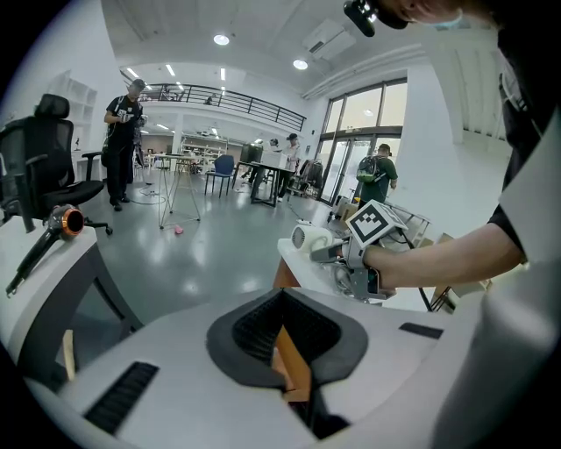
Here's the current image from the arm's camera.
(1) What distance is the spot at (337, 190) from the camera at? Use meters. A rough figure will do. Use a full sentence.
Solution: The photo places the spot at (337, 190) at a depth of 4.0 meters.
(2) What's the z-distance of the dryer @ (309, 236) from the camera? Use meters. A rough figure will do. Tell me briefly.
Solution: Measured from the camera, the dryer @ (309, 236) is 0.3 meters away.
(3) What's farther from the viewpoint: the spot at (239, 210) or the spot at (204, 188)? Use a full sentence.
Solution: Between the spot at (239, 210) and the spot at (204, 188), the more distant from the lens is the spot at (204, 188).
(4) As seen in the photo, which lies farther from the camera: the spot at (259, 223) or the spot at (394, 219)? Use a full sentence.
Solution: Of the two, the spot at (259, 223) and the spot at (394, 219), the farther is the spot at (259, 223).
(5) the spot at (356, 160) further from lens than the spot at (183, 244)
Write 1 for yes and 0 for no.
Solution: 1
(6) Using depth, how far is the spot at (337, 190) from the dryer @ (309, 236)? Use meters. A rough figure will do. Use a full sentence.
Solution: The real-world distance between the spot at (337, 190) and the dryer @ (309, 236) is approximately 4.2 meters.
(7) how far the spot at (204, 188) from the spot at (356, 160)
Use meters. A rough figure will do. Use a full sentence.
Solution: The estimated distance from the spot at (356, 160) to the spot at (204, 188) is 4.1 meters.
